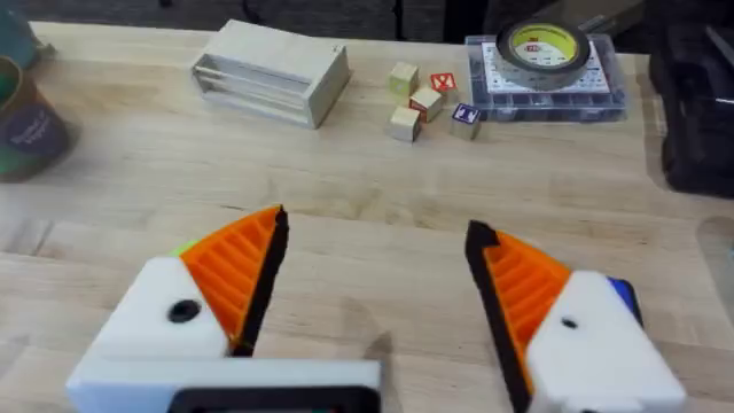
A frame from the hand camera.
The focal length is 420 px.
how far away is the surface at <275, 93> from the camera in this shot 565 mm
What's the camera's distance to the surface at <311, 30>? 2066 mm
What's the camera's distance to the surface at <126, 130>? 574 mm
